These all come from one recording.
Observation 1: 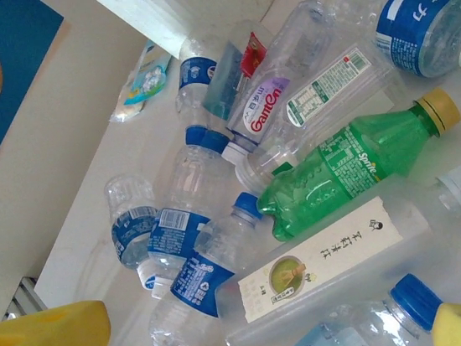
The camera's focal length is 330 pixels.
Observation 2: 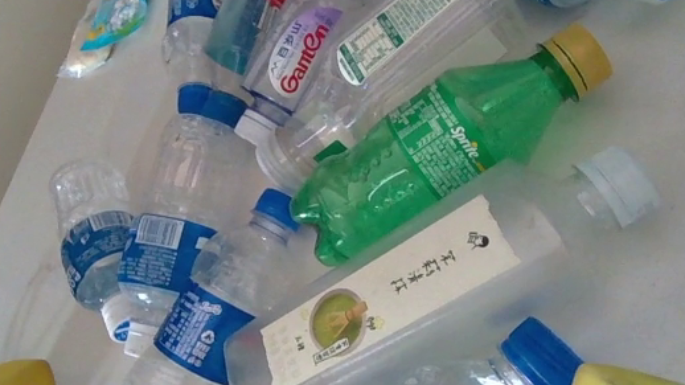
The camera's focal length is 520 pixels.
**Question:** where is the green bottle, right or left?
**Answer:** right

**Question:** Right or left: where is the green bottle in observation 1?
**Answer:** right

